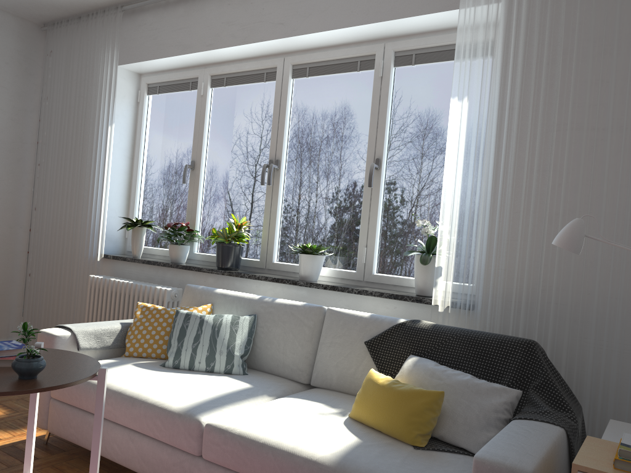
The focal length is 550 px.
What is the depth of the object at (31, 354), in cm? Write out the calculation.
Opposite edges: (27, 322), (25, 379)
Actual size ≈ 17.8 cm
Apparent size = √((27 − 25)² + (379 − 322)²) = 57 px
Depth = focal length × actual size / apparent size = 550 × 17.8 / 57 = 171.8 cm
